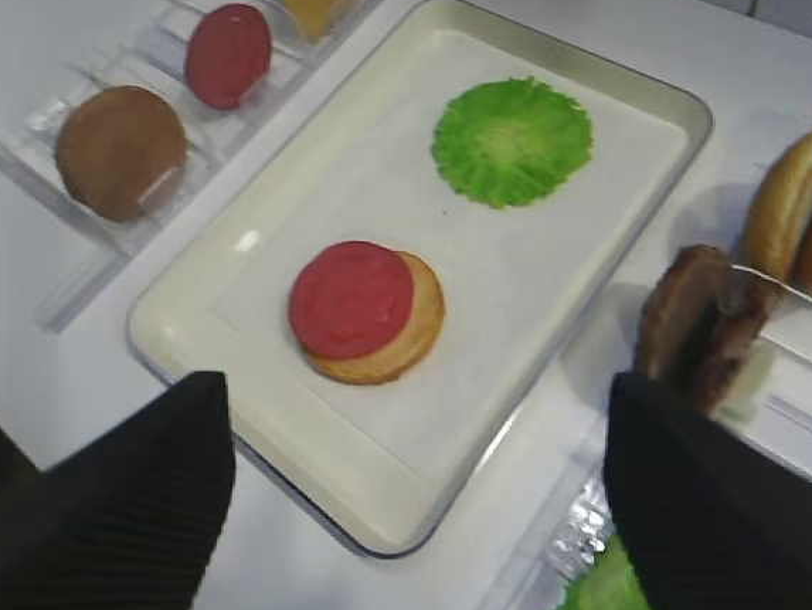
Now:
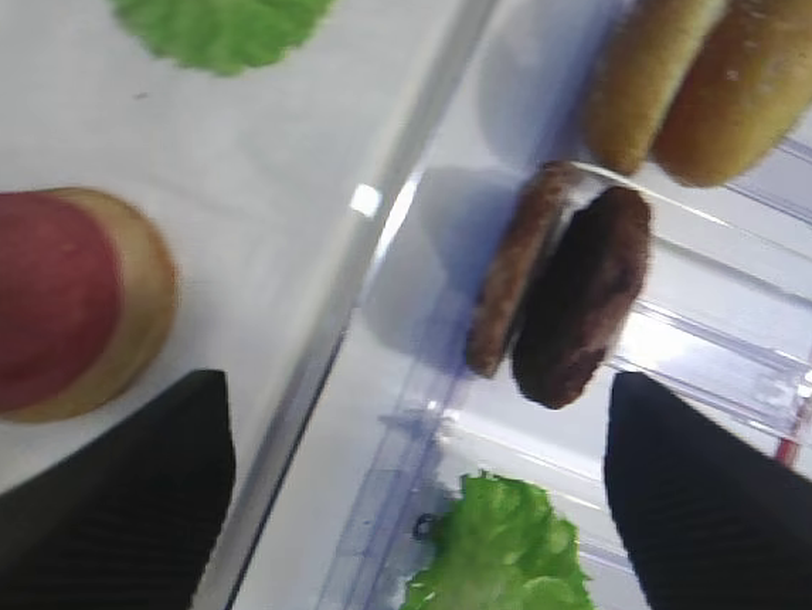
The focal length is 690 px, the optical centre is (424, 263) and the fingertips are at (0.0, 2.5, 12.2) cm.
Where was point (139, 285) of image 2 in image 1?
[423, 309]
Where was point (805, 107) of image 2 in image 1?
out of view
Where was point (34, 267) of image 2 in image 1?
[367, 283]
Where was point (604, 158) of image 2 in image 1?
[752, 264]
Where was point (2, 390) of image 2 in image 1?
[330, 346]
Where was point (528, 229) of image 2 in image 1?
[681, 266]
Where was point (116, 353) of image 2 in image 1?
[400, 344]
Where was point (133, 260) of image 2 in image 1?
[423, 293]
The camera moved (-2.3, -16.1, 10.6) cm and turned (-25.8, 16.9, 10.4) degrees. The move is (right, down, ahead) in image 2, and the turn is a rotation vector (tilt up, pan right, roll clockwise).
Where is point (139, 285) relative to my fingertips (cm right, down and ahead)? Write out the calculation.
Same point in image 1: (423, 309)
Lens distortion: small
Without the rotation = (423, 309) rotated by (25.8, -16.9, -10.4) degrees = (181, -2)
Parallax in y = -2 − 285 = -287 px
Pixels from centre = -2 − 263 = -265 px
Depth = (focal length × move down − pixels from centre × move ahead) / parallax = (690 × (-16.1) − (-265) × 10.6) / (-287) = (-11109 − (-2809)) / (-287) = -8300 / (-287) = 28.9 cm
Right of the camera = (x − centre x) × depth / focal length = (139 − 424) × 28.9 / 690 = -11.9 cm
Down from the camera = (y − centre y) × depth / focal length = (285 − 263) × 28.9 / 690 = 0.9 cm
Offset = (right, down, depth) − fingertips = (-11.9, 0.9, 28.9) − (0.0, 2.5, 12.2) = (-11.9, -1.6, 16.7) cm
Between the fingers? no
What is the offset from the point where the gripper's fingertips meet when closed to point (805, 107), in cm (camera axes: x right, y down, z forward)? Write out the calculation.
Same point in image 1: out of view, so can't triangulate
Estimated depth ≈ 24.3 cm
Right of the camera = (x − centre x) × depth / focal length = (805 − 424) × 24.3 / 690 = 13.4 cm
Down from the camera = (y − centre y) × depth / focal length = (107 − 263) × 24.3 / 690 = -5.5 cm
Offset = (right, down, depth) − fingertips = (13.4, -5.5, 24.3) − (0.0, 2.5, 12.2) = (13.4, -8.0, 12.1) cm
Between the fingers? no
